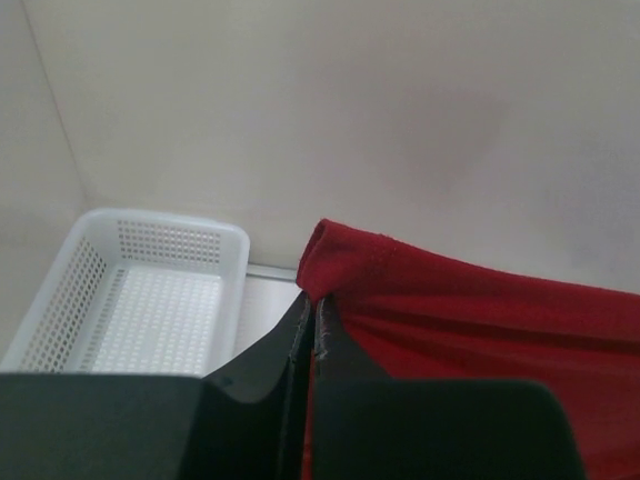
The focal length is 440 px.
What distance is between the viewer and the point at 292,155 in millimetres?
606

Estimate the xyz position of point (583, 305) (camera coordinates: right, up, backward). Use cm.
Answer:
(10.9, -2.7, -17.6)

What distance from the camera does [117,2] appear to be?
1.501 ft

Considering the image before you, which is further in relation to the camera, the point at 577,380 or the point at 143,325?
the point at 143,325

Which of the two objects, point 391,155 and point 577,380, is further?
point 391,155

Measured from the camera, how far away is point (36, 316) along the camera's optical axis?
1.854ft

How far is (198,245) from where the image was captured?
0.72 meters

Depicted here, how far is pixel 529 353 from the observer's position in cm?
17.5

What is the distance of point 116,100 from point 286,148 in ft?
0.72

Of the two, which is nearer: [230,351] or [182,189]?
[230,351]

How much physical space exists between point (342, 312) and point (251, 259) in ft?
2.17

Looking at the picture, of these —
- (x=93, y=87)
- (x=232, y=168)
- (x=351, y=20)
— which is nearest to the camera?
(x=351, y=20)

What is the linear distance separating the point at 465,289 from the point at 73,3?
50.5cm

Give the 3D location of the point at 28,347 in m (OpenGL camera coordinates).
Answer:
(-0.363, -0.134, -0.546)

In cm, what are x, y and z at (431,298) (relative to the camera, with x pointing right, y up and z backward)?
(4.0, -2.1, -15.7)

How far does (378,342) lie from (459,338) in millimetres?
33

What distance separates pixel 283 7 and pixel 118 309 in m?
0.51

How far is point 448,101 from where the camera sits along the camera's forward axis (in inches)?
20.76

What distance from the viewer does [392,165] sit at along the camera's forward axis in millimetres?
611

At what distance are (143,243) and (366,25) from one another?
1.600ft

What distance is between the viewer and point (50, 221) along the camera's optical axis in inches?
23.33

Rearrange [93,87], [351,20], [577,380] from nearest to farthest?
[577,380]
[351,20]
[93,87]

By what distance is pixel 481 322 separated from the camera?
165 millimetres
